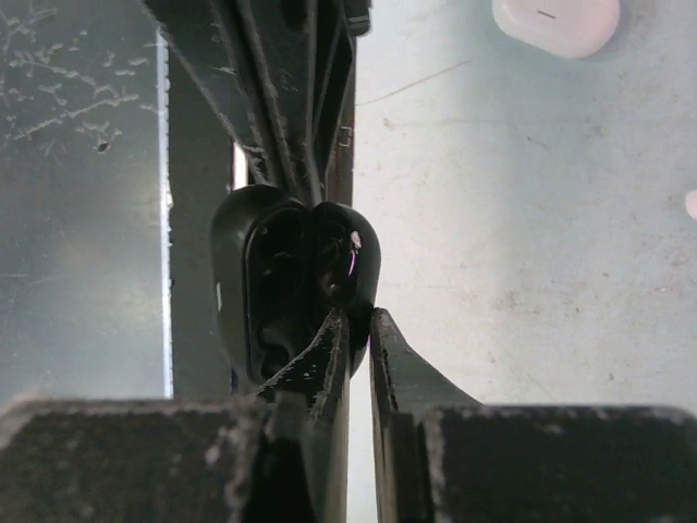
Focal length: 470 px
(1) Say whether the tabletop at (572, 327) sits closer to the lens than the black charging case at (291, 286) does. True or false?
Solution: False.
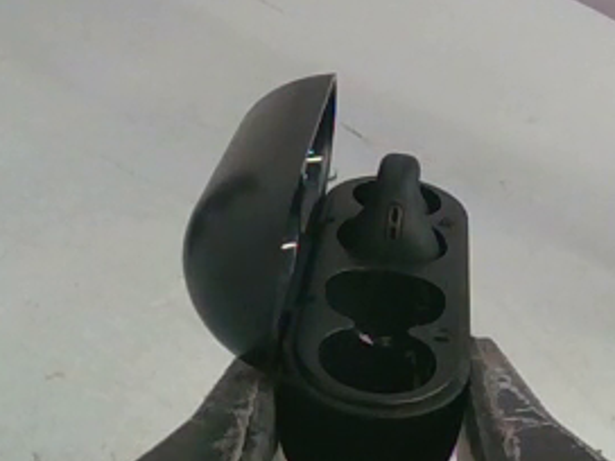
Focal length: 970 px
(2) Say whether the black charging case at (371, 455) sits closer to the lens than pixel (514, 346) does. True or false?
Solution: True.
